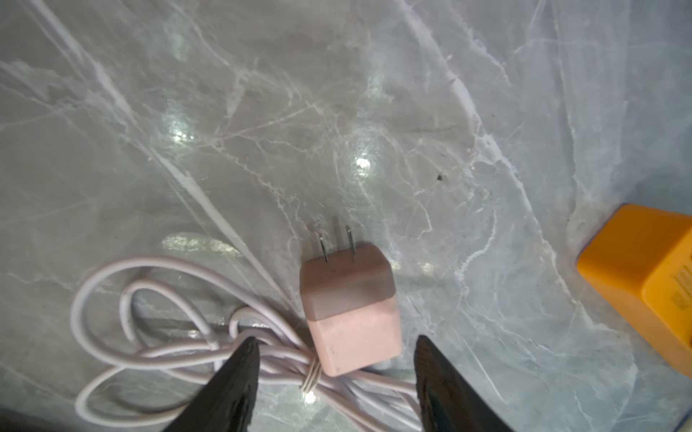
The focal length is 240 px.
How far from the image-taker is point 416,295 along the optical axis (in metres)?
0.14

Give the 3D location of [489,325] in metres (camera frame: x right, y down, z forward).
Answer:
(0.094, 0.066, 0.151)

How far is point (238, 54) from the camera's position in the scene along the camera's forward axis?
0.10m

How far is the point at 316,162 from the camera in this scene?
0.11m

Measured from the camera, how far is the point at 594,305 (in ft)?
0.53

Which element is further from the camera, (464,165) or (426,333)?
(426,333)

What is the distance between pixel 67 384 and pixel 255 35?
0.18 meters

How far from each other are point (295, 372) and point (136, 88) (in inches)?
5.42

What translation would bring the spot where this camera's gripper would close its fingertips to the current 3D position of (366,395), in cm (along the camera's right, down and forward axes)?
(1.6, 4.8, 4.3)

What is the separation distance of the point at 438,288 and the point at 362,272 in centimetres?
6.1

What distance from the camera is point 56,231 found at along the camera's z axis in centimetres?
10.3

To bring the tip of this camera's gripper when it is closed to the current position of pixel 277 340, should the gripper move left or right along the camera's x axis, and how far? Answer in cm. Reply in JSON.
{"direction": "left", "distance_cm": 3.1}

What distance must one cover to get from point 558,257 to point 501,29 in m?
0.13

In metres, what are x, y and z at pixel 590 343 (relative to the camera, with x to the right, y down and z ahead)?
(0.176, 0.086, 0.169)

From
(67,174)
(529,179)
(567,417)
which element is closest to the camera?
(67,174)

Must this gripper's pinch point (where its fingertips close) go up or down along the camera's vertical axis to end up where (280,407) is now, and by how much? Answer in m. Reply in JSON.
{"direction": "down", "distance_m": 0.056}

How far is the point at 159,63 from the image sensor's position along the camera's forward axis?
9.6 centimetres

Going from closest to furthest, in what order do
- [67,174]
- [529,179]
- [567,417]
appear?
[67,174]
[529,179]
[567,417]

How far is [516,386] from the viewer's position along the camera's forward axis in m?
0.17

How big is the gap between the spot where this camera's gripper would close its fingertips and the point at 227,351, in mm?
56

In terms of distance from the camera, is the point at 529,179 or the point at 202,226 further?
the point at 529,179

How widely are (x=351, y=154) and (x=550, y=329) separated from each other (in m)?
0.17

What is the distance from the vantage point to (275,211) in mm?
116

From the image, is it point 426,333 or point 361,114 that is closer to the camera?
point 361,114

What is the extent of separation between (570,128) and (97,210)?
9.17 inches

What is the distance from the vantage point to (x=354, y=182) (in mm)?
118

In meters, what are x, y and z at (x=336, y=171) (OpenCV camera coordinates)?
(-0.001, -0.018, 0.116)
